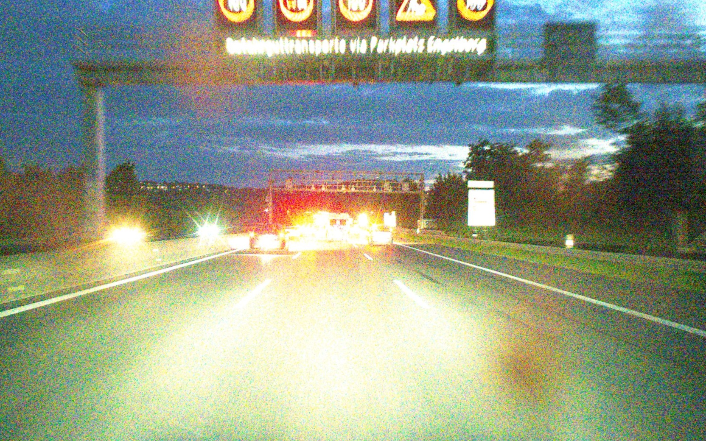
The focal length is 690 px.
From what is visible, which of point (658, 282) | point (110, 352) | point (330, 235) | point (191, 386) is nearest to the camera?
point (191, 386)

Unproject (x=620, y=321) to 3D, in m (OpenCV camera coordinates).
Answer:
(4.37, 1.57, 11.23)

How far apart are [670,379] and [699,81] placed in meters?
18.7

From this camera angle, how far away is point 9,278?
12686mm

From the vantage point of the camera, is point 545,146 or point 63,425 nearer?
point 63,425

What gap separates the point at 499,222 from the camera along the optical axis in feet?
194

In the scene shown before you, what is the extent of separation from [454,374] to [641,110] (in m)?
29.8

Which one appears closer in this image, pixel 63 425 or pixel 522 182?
pixel 63 425

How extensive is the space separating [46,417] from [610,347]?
6659 mm

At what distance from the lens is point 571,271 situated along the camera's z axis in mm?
23979

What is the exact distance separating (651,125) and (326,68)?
14.8 metres

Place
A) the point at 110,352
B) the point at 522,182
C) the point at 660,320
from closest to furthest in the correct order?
the point at 110,352, the point at 660,320, the point at 522,182

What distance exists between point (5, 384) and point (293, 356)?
296cm

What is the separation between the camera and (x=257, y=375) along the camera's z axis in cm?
689

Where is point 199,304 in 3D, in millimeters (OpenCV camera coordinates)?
(-2848, 1481, 12650)

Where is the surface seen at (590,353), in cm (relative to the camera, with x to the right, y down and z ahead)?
(290, 154, 840)

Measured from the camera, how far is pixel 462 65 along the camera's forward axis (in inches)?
894

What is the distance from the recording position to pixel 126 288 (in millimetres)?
15445

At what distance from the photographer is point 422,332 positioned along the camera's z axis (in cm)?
969

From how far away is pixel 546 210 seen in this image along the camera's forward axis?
46798 millimetres

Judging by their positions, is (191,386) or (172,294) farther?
(172,294)

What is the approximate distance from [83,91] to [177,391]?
60.6ft

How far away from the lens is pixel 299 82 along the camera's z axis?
881 inches
